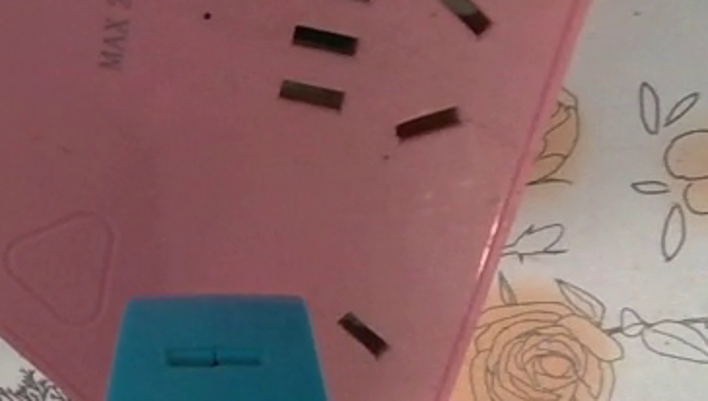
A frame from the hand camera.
Where along the depth axis is point (592, 351), counting from the camera, in cm?
=> Roughly 14.5 cm.
Estimate how far point (592, 351) lies from point (421, 382) in the physical scene. In cm, please.
=> It comes to 4.0 cm.
From the camera, how far is point (421, 382), in cm?
=> Approximately 11.6 cm.
How far back from the lens is point (413, 261), in cm?
=> I'd estimate 11.0 cm.
the camera and point (20, 267) less than 20 cm apart? True or false?
=> True.
What's the straight distance from point (45, 240) over to point (520, 292), in cm?
=> Somewhere around 7.8 cm.
Along the viewing direction, how far away is point (498, 370), in cm?
=> Approximately 14.6 cm.
